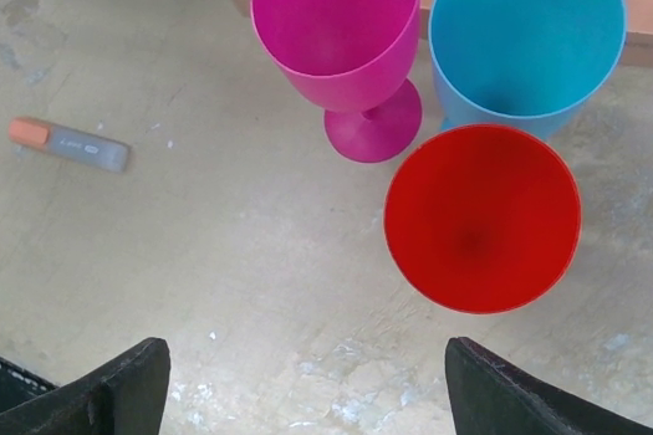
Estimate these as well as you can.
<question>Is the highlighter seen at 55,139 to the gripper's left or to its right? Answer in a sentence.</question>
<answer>Relative to the end effector, the highlighter seen at 55,139 falls on the left.</answer>
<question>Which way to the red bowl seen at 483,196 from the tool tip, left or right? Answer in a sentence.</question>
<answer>From the hand's current position, the red bowl seen at 483,196 is to the right.</answer>
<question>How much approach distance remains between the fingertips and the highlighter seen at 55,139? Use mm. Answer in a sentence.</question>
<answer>The remaining forward travel before the fingers are even with the highlighter seen at 55,139 is 312 millimeters.</answer>
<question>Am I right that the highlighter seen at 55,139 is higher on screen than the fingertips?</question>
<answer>Yes.</answer>
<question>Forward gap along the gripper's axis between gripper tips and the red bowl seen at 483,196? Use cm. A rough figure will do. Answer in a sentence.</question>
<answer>Counting only the direction the gripper points, the red bowl seen at 483,196 is ahead of the jaw tips by 13 centimeters.</answer>
